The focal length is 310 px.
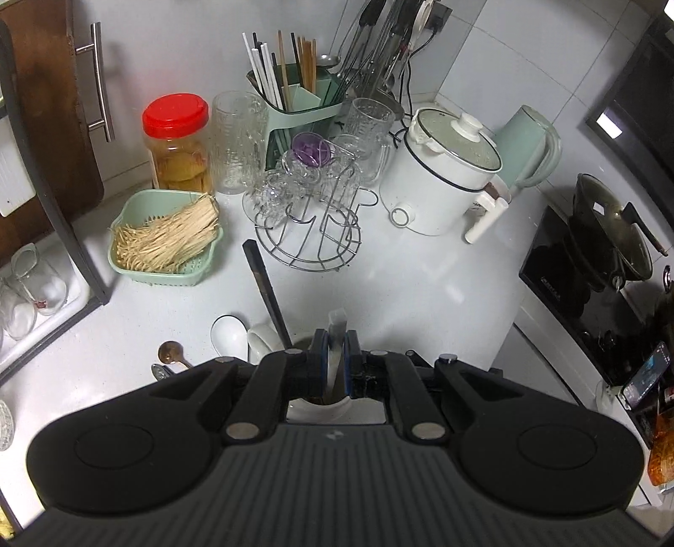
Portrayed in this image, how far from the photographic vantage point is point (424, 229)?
22.11 inches

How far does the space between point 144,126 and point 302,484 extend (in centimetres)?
43.0

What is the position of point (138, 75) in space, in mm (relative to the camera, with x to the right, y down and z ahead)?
(-265, -254, 303)

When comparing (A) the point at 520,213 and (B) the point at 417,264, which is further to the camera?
(A) the point at 520,213

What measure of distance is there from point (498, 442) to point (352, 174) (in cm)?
45.9

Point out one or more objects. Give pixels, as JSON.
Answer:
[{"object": "dark handle", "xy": [265, 286]}]

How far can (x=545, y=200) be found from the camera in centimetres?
90.2

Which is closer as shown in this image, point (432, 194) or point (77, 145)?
point (77, 145)

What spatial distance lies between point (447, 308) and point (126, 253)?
1.582 feet

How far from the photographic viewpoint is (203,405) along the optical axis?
6.6cm

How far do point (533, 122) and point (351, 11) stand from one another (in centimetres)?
50.4

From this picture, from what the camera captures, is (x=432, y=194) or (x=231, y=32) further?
(x=432, y=194)

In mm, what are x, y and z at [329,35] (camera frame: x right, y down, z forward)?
(-14, -438, 487)

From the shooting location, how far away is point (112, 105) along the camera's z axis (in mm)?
305

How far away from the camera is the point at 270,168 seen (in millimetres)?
480

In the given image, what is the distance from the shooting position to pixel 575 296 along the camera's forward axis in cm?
62.0

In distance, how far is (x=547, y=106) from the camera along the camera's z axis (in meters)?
0.76

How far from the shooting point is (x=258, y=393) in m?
0.07
